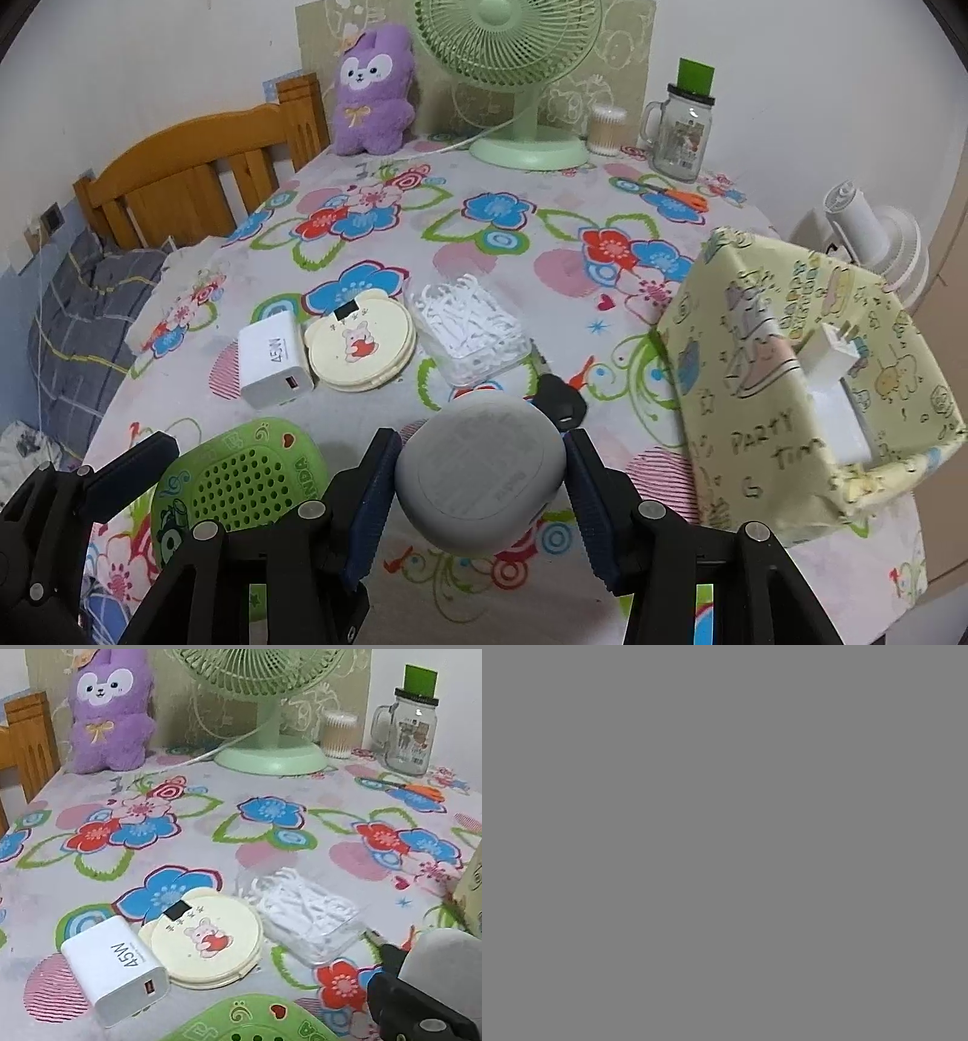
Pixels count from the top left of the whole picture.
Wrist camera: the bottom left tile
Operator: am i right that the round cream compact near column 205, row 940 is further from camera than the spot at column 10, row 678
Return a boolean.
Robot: False
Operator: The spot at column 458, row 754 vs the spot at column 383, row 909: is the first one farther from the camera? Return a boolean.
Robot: True
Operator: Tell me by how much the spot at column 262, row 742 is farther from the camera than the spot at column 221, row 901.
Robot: Along the viewing axis, the spot at column 262, row 742 lies beyond the spot at column 221, row 901 by 30.9 centimetres.
